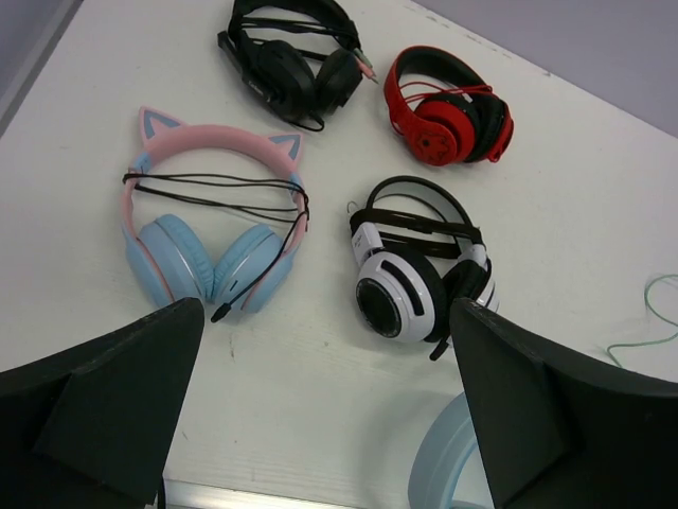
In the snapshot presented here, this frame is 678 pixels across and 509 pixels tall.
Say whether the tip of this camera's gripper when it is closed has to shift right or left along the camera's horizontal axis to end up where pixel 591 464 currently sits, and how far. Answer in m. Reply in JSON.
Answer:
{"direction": "right", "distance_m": 0.047}

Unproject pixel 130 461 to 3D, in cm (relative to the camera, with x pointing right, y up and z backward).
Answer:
(-5.1, -4.9, -9.9)

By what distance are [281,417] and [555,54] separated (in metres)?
0.701

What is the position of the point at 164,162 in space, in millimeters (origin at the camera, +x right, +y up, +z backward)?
(-185, 101, -429)

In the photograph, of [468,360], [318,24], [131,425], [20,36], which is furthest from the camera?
[318,24]

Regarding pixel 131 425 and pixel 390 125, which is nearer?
pixel 131 425

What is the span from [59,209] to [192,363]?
337mm

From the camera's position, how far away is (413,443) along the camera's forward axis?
1.436 feet

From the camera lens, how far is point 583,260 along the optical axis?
0.598m

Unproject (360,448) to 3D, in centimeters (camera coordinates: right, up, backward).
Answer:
(1.9, -19.1, -41.8)

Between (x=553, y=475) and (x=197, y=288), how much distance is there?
308mm

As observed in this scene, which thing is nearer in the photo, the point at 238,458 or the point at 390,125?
the point at 238,458

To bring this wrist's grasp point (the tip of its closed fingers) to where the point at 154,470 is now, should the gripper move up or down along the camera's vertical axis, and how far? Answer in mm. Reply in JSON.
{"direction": "down", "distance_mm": 41}

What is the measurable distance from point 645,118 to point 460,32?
405 mm

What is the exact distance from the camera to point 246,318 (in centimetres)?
41.7

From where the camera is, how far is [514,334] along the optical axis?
10.1cm

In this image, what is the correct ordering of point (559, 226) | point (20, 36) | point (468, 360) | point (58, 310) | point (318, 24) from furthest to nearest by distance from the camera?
point (559, 226)
point (318, 24)
point (20, 36)
point (58, 310)
point (468, 360)

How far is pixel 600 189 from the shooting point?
2.150 ft

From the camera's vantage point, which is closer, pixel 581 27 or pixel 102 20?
pixel 102 20

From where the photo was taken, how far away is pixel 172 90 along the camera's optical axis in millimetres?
458

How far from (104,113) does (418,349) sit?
0.422 meters

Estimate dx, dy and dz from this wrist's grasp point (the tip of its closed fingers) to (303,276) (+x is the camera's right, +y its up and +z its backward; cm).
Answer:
(-3.6, -0.1, -30.0)

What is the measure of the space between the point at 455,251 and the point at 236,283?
28.1 centimetres

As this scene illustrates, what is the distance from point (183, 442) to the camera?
0.368 metres

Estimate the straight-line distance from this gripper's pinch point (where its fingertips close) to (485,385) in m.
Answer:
0.061

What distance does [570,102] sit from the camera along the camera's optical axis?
0.694 m

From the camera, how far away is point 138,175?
384 millimetres
